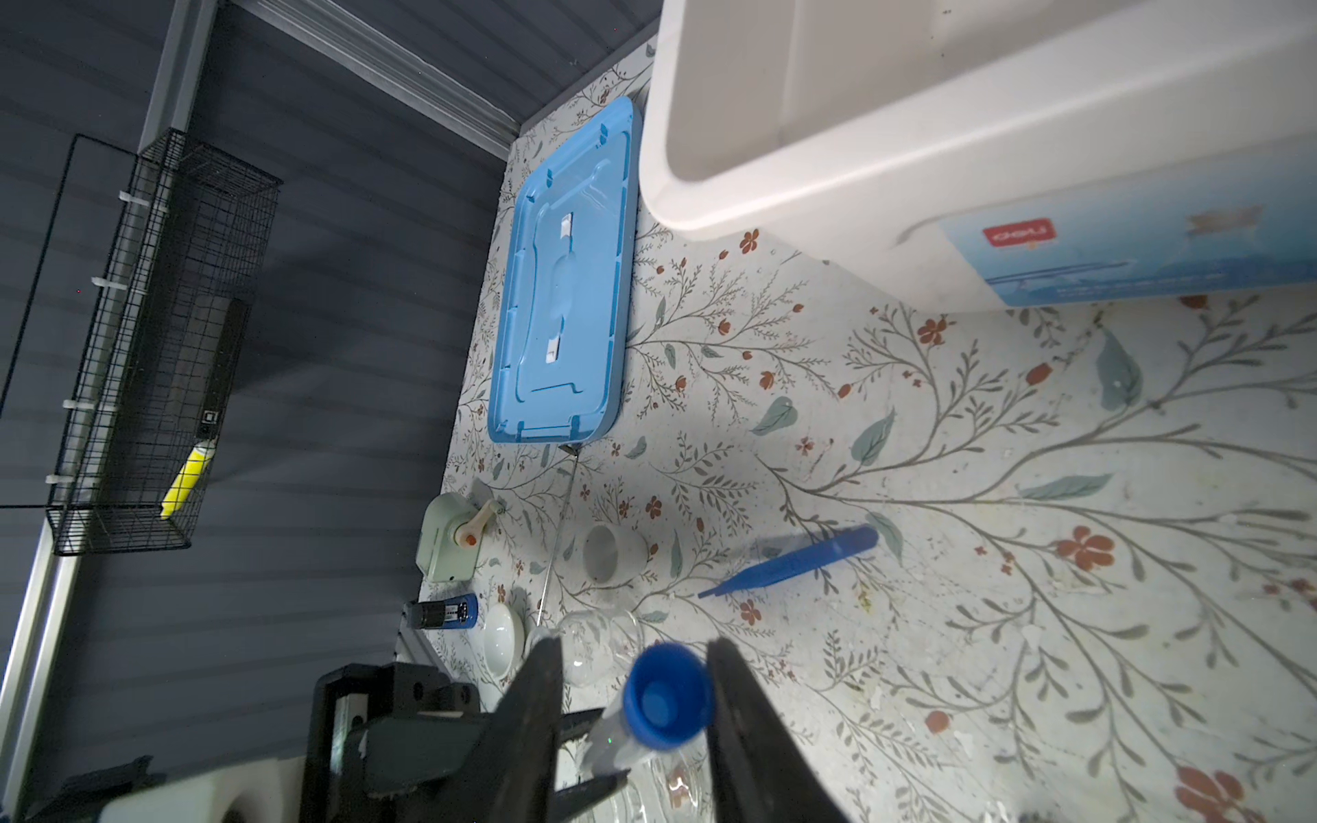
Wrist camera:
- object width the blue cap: 16 mm
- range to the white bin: 91 mm
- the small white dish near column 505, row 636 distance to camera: 469 mm
